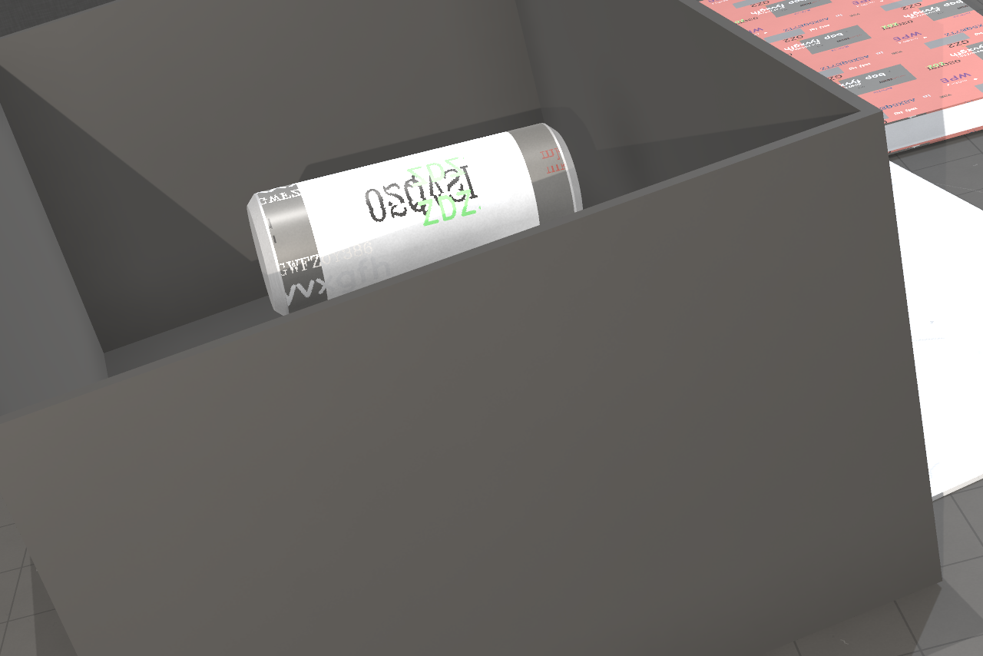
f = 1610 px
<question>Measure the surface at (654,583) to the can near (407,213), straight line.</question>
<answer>About 21.8 centimetres.</answer>
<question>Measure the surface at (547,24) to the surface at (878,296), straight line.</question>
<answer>About 32.3 centimetres.</answer>
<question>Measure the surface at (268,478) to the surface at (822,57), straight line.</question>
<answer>About 54.6 centimetres.</answer>
